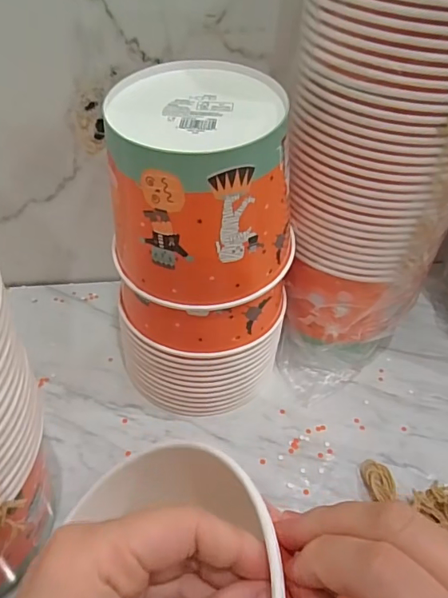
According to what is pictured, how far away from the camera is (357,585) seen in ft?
0.497

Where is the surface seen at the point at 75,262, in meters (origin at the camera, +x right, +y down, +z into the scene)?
(-0.184, -0.045, 0.596)

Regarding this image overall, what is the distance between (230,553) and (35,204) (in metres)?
0.453

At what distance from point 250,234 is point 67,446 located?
0.878 feet

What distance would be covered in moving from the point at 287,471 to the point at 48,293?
1.164 feet

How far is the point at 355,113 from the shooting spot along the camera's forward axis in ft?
1.174

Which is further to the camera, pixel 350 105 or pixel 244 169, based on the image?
pixel 350 105

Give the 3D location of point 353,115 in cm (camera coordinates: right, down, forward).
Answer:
(9.8, -13.9, 36.0)

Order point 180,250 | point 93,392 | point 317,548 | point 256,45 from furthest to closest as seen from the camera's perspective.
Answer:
point 93,392
point 256,45
point 180,250
point 317,548

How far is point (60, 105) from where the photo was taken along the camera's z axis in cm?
46.9

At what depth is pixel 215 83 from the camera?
0.374 m

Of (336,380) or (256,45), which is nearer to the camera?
(256,45)

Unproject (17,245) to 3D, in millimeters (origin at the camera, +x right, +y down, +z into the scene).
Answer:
(-243, -64, 565)

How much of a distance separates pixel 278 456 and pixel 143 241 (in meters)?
0.242

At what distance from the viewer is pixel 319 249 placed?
441 mm

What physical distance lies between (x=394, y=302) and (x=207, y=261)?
21.7 cm

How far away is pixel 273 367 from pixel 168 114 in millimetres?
290

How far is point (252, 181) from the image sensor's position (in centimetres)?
32.6

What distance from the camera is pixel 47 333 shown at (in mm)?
547

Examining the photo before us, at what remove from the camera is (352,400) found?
19.73 inches

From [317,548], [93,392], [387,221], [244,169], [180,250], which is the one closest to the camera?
[317,548]

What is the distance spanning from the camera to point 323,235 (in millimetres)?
432
